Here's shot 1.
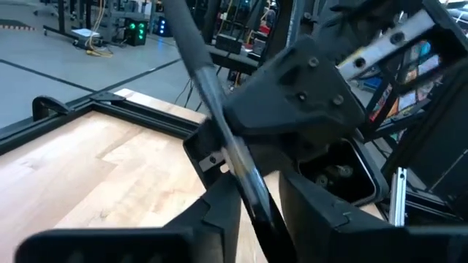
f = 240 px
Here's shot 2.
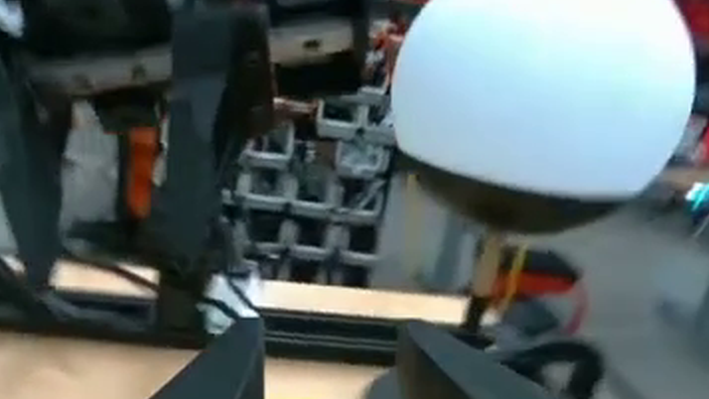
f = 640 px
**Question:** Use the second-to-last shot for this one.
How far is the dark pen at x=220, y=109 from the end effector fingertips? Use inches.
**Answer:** 1.4 in.

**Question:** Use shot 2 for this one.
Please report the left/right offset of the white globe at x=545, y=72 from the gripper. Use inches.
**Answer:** Right 6.3 in.

